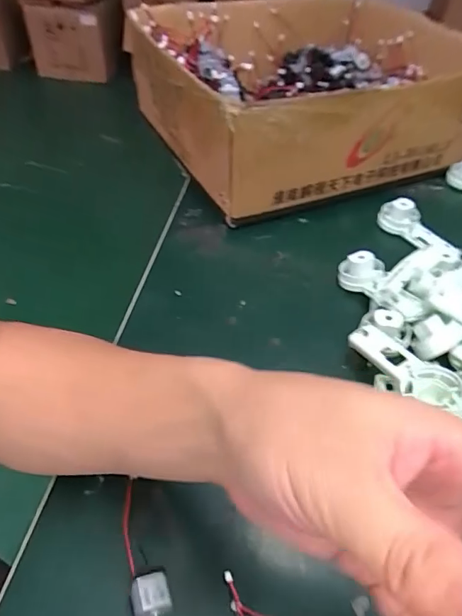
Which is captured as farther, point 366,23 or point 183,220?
point 366,23

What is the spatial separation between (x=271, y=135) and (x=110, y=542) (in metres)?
0.34

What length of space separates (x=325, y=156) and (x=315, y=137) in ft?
0.10

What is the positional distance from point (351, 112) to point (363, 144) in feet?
0.15

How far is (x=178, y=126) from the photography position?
494mm

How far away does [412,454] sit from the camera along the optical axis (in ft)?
0.44

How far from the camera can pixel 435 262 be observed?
38.6 centimetres

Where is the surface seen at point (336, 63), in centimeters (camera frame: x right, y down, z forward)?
(15.4, -35.4, 66.9)

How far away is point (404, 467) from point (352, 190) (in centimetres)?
42.6

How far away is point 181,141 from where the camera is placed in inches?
19.79

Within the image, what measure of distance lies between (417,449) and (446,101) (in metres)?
0.47

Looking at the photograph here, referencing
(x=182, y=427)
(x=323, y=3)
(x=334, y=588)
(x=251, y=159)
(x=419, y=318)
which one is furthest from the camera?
(x=323, y=3)

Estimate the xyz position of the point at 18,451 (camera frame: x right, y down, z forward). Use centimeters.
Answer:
(-12.2, 8.4, 26.2)

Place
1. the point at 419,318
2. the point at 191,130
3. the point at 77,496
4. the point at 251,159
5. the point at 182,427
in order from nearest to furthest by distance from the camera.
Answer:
the point at 182,427, the point at 77,496, the point at 419,318, the point at 251,159, the point at 191,130

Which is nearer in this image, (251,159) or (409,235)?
(251,159)

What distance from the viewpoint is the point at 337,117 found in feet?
1.40

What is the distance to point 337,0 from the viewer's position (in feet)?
2.13

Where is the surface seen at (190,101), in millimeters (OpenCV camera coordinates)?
(-38, -198, 448)

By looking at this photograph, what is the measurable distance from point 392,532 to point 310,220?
411 mm

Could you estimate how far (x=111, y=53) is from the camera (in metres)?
2.57

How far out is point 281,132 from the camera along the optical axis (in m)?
0.41

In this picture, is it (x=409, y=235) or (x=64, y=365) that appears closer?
(x=64, y=365)

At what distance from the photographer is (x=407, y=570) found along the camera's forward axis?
0.336 feet
